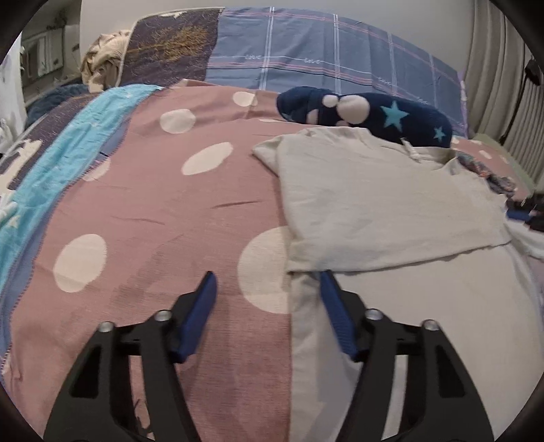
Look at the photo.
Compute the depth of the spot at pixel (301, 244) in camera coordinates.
Close to 139 mm.

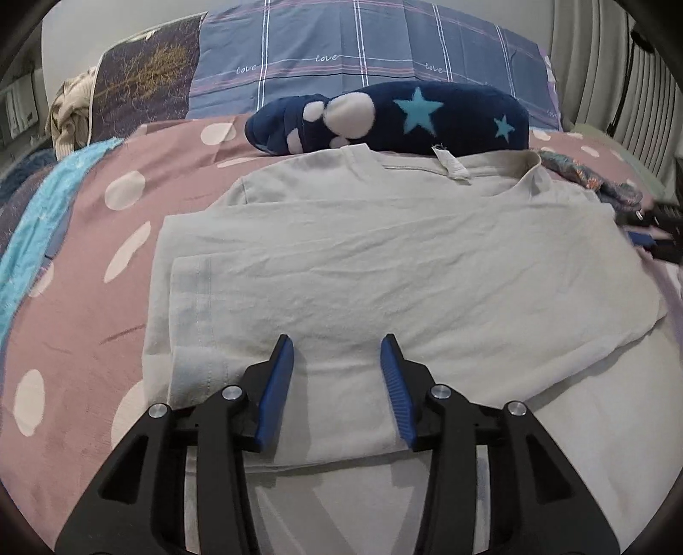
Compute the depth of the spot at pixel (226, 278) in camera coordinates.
Close to 129 mm.

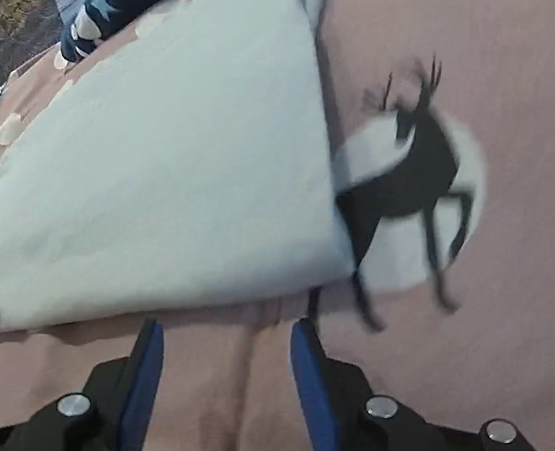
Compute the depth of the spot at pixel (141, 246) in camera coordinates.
Close to 196 mm.

